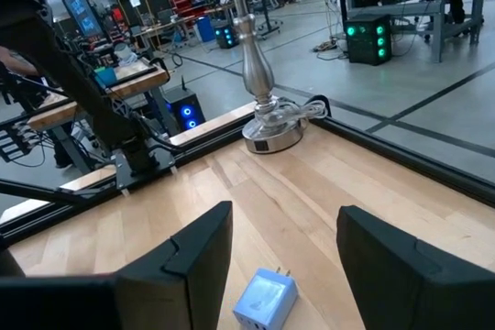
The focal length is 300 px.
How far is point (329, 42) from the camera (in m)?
4.361
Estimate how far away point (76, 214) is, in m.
0.594
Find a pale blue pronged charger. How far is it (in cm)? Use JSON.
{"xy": [265, 298], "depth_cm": 29.7}
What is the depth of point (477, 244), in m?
0.313
